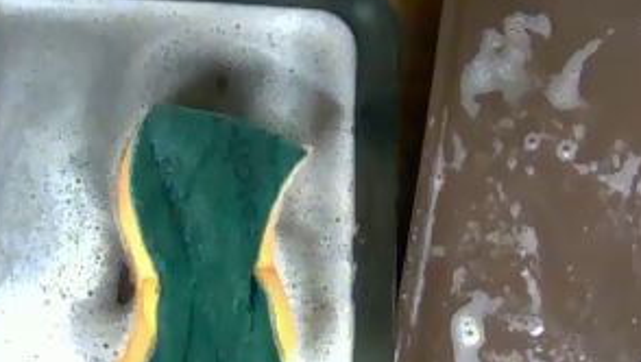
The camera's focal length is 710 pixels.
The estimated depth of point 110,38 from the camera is 288 millimetres.
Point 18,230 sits 279 millimetres from the camera.
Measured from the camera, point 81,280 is 284 millimetres away.
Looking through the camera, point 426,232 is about 319 millimetres away.
